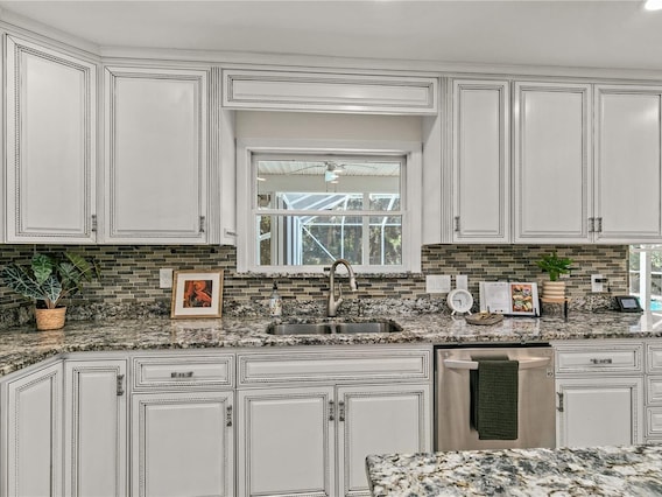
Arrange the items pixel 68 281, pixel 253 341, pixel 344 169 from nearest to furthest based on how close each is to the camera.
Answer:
pixel 253 341 → pixel 68 281 → pixel 344 169

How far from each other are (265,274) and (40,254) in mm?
1196

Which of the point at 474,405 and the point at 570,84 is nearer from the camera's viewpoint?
the point at 474,405

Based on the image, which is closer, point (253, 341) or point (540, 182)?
point (253, 341)

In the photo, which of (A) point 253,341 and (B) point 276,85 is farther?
(B) point 276,85

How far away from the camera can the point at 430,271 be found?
2848 millimetres

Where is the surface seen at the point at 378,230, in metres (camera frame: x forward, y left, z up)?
(2.93, -0.31, 0.12)

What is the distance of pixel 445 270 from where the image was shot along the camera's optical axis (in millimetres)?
2853

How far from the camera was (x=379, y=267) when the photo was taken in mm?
2894

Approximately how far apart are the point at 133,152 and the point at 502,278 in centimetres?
230

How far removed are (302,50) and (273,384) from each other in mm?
1714

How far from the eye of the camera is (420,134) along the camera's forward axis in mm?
2852

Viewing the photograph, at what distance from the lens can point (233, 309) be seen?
108 inches

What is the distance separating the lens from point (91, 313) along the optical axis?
2655mm

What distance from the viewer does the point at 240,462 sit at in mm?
2079

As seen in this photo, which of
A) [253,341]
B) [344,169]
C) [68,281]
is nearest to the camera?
[253,341]

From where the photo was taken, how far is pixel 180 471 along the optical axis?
2.05 m

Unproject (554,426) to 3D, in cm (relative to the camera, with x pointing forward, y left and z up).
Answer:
(217, -110, -88)

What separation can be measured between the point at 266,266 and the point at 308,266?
10.5 inches

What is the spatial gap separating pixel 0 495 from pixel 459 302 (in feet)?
7.65

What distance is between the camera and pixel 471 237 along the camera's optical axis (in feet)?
8.34

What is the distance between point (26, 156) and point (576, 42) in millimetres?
2744

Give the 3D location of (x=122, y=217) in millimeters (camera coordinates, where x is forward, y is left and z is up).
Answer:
(2368, 1083, 161)
